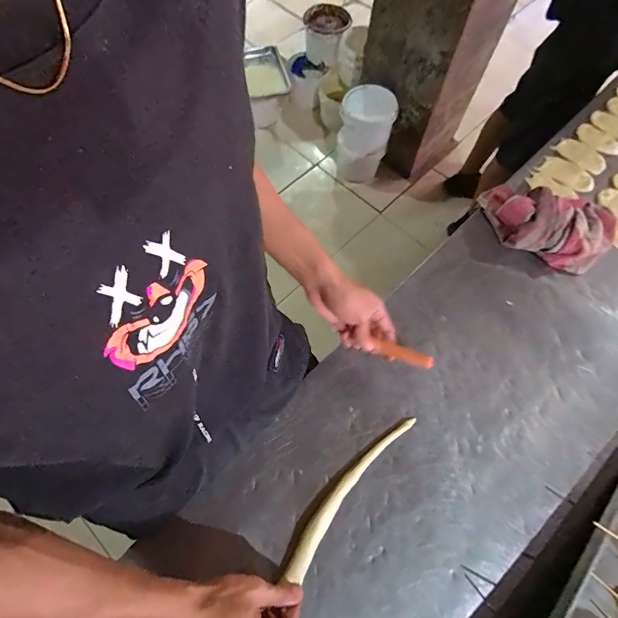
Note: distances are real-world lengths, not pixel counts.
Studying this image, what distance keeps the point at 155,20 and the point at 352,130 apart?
5.134ft

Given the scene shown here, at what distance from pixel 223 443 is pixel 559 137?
876 mm

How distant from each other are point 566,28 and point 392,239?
0.886 meters

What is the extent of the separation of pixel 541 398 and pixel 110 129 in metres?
0.609

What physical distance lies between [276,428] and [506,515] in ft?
1.040

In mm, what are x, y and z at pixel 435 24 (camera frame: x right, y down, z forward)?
(431, -966, 1299)

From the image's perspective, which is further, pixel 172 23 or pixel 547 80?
pixel 547 80

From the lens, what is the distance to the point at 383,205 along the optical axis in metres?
1.782

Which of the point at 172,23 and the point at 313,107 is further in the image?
the point at 313,107

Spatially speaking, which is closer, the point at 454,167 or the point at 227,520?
the point at 227,520

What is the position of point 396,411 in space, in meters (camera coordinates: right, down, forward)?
(0.121, 0.143, 0.519)

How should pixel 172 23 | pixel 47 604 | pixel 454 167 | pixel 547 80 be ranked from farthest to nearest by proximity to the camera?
pixel 454 167 → pixel 547 80 → pixel 47 604 → pixel 172 23

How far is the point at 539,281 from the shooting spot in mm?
624

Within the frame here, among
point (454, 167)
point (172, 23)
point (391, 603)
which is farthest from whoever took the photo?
point (454, 167)

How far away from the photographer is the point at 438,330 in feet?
1.929

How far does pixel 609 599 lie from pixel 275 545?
0.386 meters

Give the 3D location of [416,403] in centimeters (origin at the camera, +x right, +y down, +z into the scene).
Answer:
(15.1, 13.4, 52.5)

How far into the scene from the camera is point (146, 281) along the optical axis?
0.200 m

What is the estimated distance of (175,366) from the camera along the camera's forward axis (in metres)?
0.250

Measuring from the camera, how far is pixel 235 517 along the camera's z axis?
464 millimetres

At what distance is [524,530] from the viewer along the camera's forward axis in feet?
1.538

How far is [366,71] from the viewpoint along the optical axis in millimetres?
1660

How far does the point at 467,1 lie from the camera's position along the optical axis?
3.946 feet
